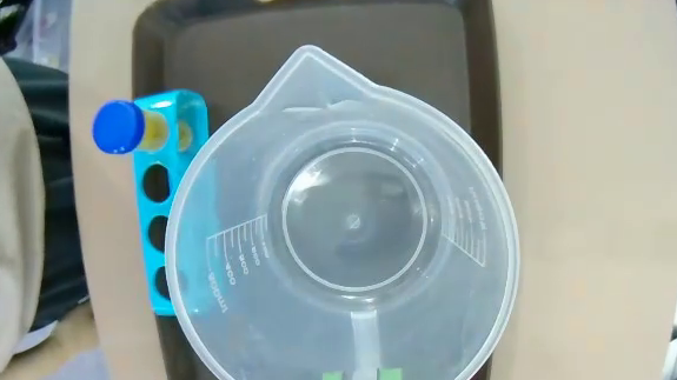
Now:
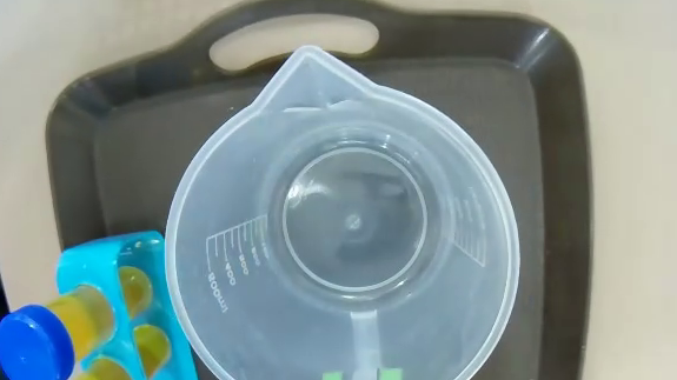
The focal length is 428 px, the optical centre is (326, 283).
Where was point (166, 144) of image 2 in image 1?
[216, 45]
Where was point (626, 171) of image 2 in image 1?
[541, 76]
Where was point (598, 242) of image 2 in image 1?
[519, 125]
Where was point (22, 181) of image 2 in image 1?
[105, 71]
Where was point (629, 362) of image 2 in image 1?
[558, 230]
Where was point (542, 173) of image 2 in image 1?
[470, 71]
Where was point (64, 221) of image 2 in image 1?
[139, 88]
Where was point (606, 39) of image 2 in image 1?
out of view
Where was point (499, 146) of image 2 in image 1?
[438, 52]
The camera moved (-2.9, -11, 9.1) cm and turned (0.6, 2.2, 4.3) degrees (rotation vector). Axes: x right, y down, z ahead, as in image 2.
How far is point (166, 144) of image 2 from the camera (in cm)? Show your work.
In image 1: (216, 45)
Lens distortion: too large to triangulate
Depth by eye ≈ 21.7 cm
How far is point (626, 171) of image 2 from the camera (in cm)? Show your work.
In image 1: (541, 76)
Lens distortion: too large to triangulate
Depth by eye ≈ 20.6 cm
